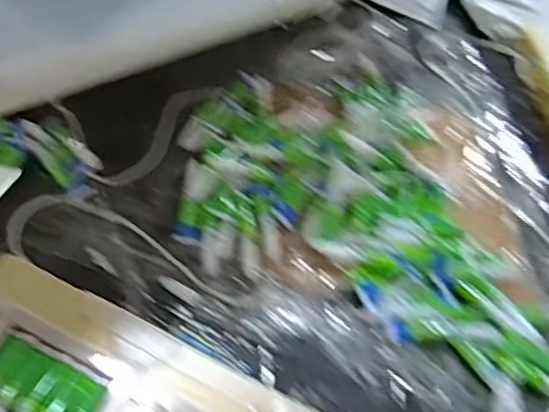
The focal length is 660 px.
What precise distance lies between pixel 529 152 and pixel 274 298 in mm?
342

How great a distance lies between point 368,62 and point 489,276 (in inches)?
10.63

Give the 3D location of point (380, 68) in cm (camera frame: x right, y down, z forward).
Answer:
(11.5, -15.5, 76.1)

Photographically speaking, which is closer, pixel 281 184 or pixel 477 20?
pixel 281 184

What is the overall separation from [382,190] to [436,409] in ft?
0.600

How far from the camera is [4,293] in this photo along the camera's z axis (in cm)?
46.6

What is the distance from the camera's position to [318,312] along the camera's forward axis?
0.571m

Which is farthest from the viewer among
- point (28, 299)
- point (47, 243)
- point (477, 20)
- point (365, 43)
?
point (477, 20)

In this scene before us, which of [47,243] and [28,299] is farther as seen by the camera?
[47,243]

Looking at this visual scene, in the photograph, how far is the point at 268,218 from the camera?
0.593m

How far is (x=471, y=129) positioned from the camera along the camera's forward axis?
0.744 m

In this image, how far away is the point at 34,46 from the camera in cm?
45.6

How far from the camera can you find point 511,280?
0.633m

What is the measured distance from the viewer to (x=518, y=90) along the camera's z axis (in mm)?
796

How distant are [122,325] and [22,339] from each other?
0.071 metres

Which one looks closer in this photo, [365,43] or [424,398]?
[424,398]

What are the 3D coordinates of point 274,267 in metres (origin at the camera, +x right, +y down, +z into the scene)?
(-0.003, 0.050, 0.578)

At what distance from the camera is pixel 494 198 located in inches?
26.67

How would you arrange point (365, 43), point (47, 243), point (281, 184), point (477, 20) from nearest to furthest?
point (47, 243) < point (281, 184) < point (365, 43) < point (477, 20)

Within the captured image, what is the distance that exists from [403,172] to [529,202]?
12.9 centimetres

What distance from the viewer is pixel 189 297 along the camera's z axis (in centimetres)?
54.6

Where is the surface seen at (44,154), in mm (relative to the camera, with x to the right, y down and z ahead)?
(-210, -46, 580)

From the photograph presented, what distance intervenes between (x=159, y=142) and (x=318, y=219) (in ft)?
0.548
